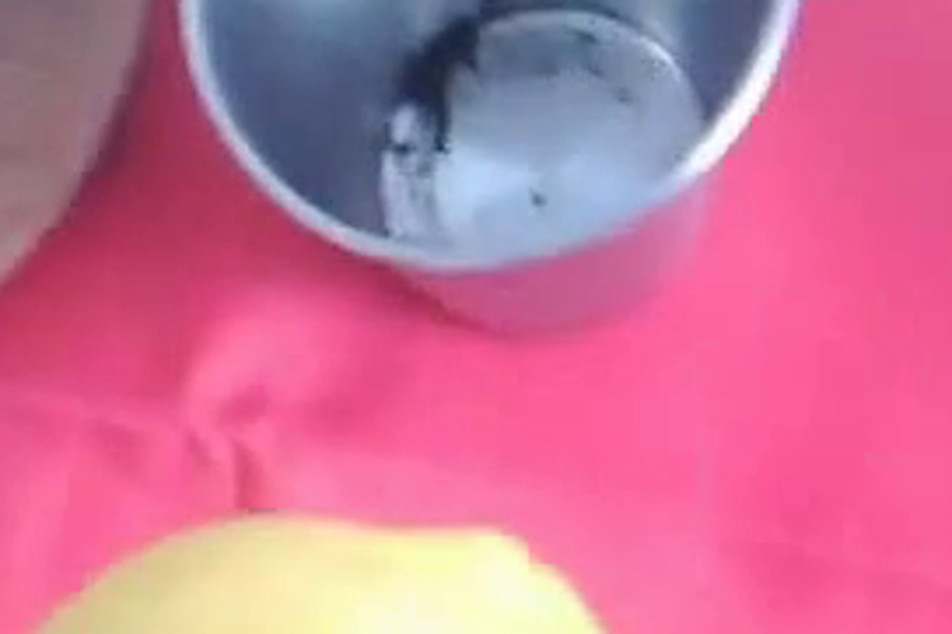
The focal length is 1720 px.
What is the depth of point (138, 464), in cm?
30.4
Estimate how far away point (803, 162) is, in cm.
27.9
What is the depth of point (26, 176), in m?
0.305
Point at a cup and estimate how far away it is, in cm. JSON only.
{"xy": [488, 8], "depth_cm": 29.3}
